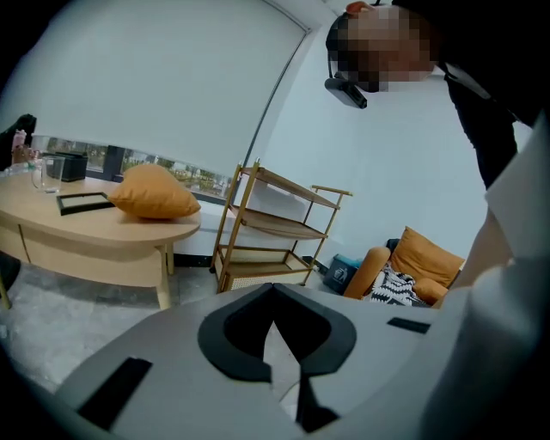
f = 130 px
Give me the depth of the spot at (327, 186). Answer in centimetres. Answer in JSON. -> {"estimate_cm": 121.1}
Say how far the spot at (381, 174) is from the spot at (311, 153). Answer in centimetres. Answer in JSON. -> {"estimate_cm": 80.5}
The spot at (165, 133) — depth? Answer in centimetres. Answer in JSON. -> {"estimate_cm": 53.6}
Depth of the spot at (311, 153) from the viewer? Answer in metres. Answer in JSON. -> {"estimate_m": 0.972}
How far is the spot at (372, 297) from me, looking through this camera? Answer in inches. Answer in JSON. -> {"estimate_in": 18.4}
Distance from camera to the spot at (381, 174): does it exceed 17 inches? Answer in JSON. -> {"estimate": true}
